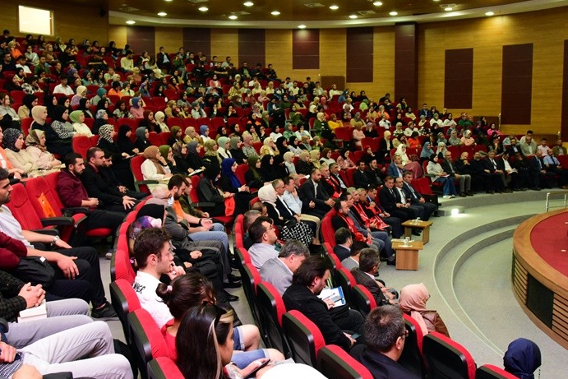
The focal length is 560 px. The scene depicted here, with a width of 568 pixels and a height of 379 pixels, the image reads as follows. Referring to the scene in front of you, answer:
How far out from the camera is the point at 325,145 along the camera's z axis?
10.8m

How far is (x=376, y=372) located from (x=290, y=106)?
11023 mm

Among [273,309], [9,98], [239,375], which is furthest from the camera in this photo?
[9,98]

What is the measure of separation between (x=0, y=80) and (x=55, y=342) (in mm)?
7812

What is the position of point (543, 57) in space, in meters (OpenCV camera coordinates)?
(6.75, -3.42, 14.40)

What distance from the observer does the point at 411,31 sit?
16.5 m

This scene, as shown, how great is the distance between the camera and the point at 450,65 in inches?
637

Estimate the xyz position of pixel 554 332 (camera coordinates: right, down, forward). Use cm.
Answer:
(225, 119, 467)

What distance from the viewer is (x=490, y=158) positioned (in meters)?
11.2

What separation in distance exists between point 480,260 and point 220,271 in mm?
4432

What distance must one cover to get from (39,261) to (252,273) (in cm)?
118

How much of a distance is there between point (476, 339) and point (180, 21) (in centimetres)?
1542

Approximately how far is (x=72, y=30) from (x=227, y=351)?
1497 cm

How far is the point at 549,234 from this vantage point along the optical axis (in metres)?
6.51

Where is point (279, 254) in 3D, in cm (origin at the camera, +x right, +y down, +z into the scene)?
(-3, 42, 363)

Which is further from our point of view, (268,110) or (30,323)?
(268,110)

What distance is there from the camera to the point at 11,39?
1122 cm

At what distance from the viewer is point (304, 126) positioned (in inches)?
486

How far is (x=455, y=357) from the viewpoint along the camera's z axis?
2534 mm

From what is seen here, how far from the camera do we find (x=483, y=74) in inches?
614

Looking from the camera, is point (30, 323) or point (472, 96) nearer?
point (30, 323)

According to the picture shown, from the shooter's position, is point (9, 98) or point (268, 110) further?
point (268, 110)

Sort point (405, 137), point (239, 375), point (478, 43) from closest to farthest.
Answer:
1. point (239, 375)
2. point (405, 137)
3. point (478, 43)
